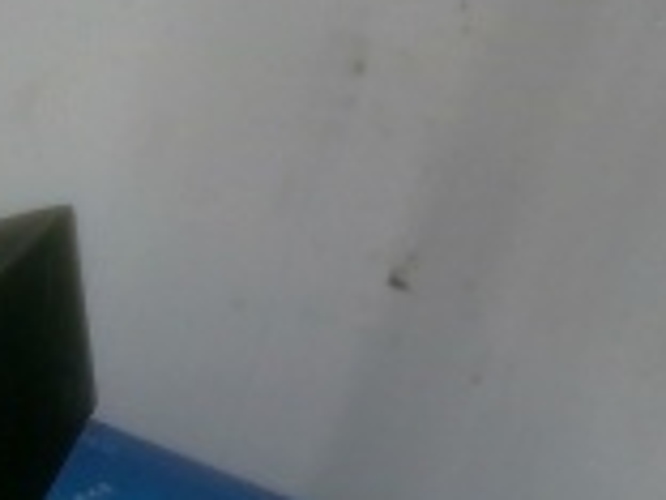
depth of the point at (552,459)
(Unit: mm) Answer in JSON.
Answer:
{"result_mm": 310}
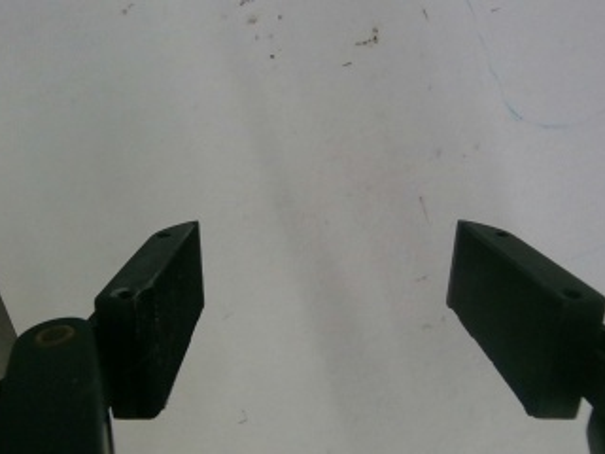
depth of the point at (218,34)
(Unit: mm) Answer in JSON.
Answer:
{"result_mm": 219}
